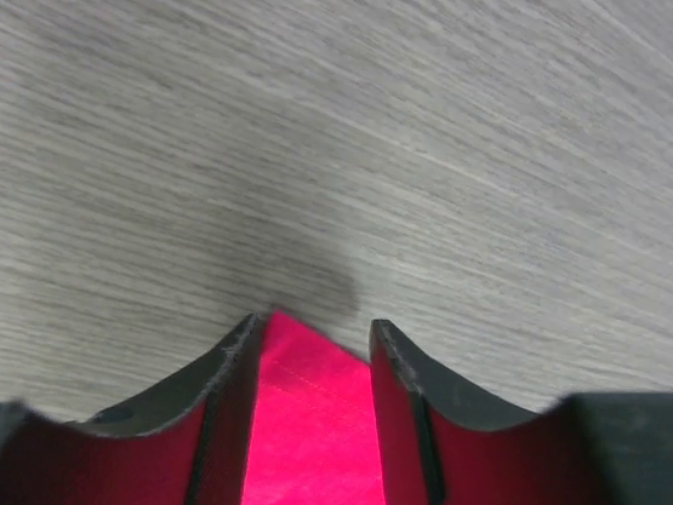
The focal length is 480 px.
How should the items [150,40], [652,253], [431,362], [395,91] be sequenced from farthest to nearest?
[652,253] > [395,91] > [150,40] > [431,362]

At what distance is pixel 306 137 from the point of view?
5.67 inches

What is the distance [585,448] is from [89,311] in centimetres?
13.3

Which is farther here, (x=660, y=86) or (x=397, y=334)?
(x=660, y=86)

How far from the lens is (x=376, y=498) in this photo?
0.180 metres

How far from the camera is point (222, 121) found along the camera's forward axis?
13.6cm

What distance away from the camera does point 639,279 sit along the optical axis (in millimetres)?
199

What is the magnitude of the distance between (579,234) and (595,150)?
0.032 meters

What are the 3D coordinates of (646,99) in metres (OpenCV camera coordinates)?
(0.117, -0.058, 0.182)

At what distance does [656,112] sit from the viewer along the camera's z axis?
0.184 metres

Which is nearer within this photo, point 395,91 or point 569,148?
point 395,91

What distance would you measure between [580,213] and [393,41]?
0.097 meters

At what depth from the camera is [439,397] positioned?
84 mm

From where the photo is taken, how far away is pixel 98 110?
125 millimetres

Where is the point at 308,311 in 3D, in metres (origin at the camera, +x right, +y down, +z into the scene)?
(-0.009, 0.020, 0.156)

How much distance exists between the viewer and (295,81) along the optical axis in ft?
0.459

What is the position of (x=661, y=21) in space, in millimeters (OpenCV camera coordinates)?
(120, -85, 179)

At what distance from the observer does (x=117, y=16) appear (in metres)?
0.123

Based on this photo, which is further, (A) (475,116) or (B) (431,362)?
(A) (475,116)

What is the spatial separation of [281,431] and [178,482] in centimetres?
10.5

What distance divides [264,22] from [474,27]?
68 mm

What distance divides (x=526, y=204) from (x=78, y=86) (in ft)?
0.483

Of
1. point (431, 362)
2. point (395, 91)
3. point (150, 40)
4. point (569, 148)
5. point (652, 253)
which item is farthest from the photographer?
point (652, 253)
